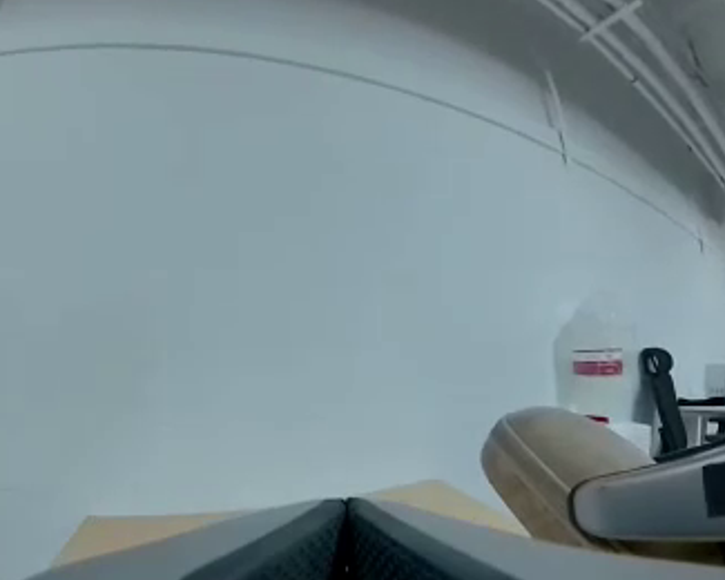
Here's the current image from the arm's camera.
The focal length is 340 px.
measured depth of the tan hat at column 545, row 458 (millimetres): 146
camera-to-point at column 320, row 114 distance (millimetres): 1208
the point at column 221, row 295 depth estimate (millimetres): 932
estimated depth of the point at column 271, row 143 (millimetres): 1104
